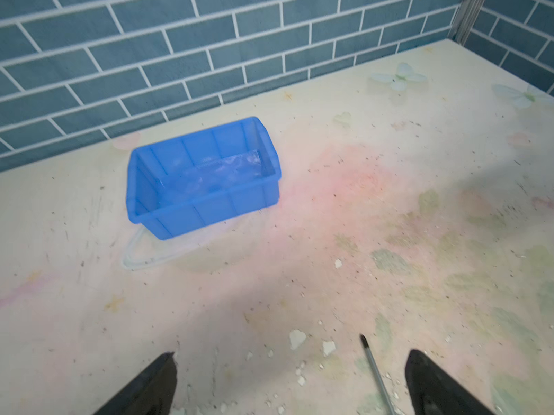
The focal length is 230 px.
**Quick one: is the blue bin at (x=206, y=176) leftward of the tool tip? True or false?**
True

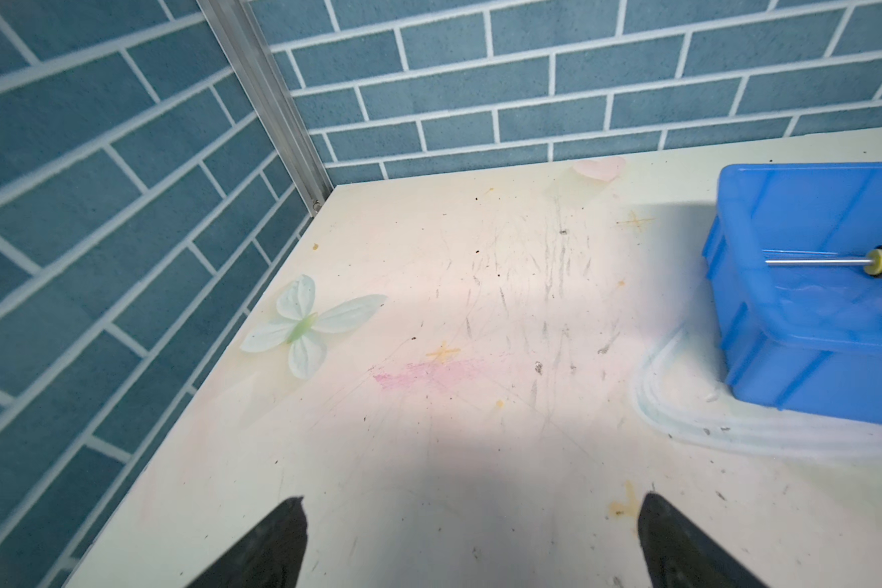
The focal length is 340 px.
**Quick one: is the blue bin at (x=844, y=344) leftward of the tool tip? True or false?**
False

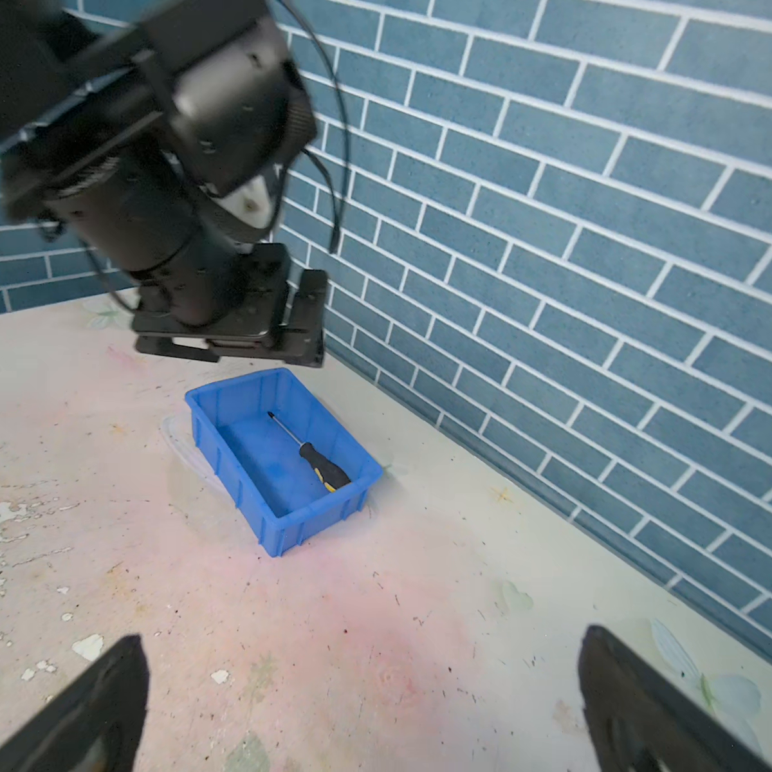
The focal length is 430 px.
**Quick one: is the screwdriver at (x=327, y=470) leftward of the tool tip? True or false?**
True

